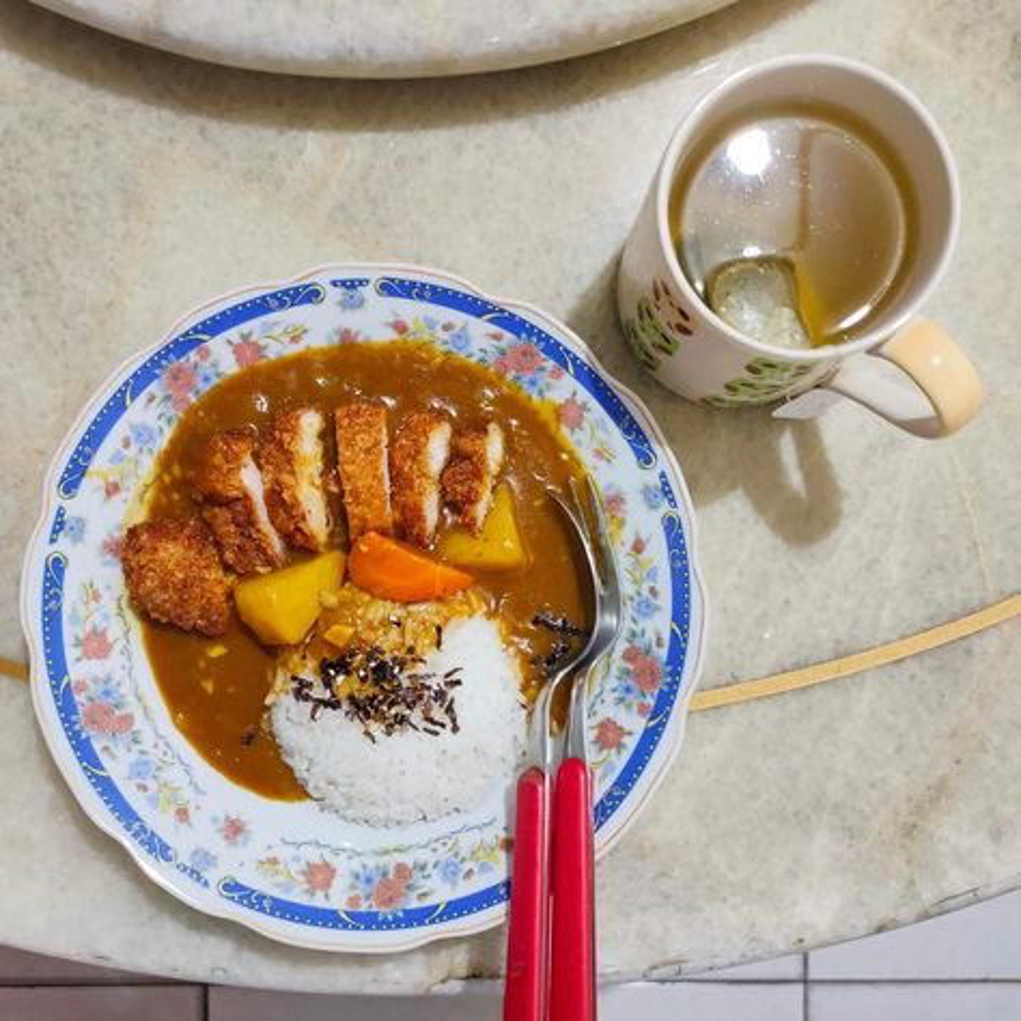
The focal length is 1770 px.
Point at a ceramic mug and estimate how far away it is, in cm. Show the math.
Position in the image: (817, 373)
Edges: (787, 59), (817, 412)
Size in the image = √((817 - 787)² + (412 - 59)²) = 354 px
True size ≈ 11.6 cm
Depth = focal length × true size / size in the image = 1770 × 11.6 / 354 = 58.0 cm
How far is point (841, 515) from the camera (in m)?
0.652
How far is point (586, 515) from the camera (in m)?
0.630
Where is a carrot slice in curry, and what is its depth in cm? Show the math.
Position in the image: (401, 571)
Edges: (350, 556), (466, 586)
Size in the image = √((466 - 350)² + (586 - 556)²) = 120 px
True size ≈ 4.3 cm
Depth = focal length × true size / size in the image = 1770 × 4.3 / 120 = 63.4 cm
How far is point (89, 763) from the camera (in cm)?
61.2
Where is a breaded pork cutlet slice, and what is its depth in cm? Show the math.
Position in the image: (238, 502)
Edges: (216, 434), (255, 569)
Size in the image = √((255 - 216)² + (569 - 434)²) = 141 px
True size ≈ 5.0 cm
Depth = focal length × true size / size in the image = 1770 × 5.0 / 141 = 62.8 cm
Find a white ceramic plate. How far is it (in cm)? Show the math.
Position in the image: (306, 841)
Edges: (119, 841), (591, 356)
Size in the image = √((591 - 119)² + (841 - 356)²) = 677 px
True size ≈ 23.7 cm
Depth = focal length × true size / size in the image = 1770 × 23.7 / 677 = 62.0 cm
